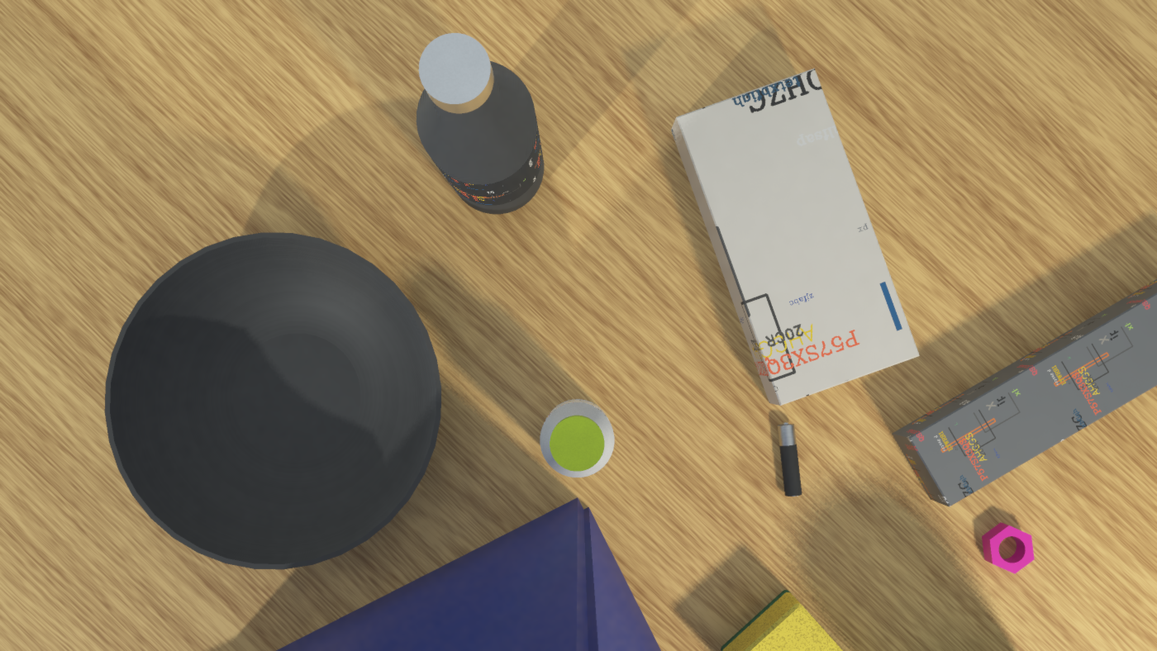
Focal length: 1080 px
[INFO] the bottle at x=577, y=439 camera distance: 591 millimeters
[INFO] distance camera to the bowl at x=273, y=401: 674 millimeters
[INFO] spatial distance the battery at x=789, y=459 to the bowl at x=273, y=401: 322 millimeters
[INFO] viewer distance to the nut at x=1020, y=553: 667 millimeters
